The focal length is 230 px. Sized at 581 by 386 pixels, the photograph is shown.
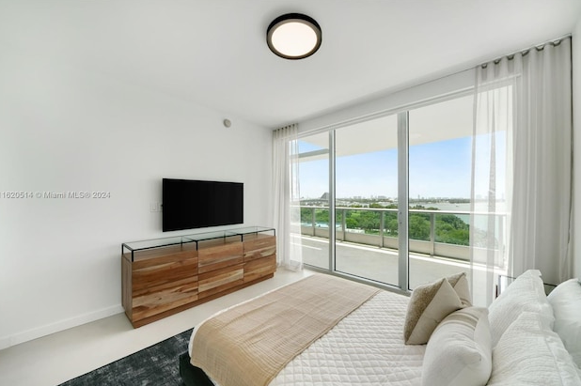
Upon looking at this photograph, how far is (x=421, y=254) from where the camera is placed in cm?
310

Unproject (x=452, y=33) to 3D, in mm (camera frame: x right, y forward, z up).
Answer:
(1343, 1896, 1322)

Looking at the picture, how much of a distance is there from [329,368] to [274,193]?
3401 mm

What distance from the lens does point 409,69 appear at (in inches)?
96.2

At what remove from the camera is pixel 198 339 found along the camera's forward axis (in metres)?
1.40

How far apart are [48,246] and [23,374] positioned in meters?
1.06

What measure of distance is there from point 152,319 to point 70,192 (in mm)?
1587

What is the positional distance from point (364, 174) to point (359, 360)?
9.16 ft

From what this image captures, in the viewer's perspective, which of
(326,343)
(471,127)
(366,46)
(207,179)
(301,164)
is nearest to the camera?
(326,343)

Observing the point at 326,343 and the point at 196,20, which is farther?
the point at 196,20

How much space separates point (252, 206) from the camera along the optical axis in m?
4.13

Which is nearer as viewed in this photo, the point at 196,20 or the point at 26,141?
the point at 196,20

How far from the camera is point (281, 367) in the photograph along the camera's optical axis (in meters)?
1.09

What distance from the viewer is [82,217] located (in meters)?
2.41

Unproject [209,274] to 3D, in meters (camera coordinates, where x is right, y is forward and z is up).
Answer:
(-1.03, 2.87, -1.04)

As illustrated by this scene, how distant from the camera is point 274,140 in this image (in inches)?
175

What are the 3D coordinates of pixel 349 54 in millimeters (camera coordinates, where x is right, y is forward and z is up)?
(558, 2171, 1309)

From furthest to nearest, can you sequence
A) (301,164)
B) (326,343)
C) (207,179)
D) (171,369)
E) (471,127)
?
(301,164) > (207,179) > (471,127) > (171,369) > (326,343)

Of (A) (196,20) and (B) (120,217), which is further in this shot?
(B) (120,217)

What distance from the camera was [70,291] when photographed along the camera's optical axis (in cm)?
233

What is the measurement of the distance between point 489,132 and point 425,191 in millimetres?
921

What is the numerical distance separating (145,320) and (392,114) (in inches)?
150

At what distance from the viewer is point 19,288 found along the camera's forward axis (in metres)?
2.09
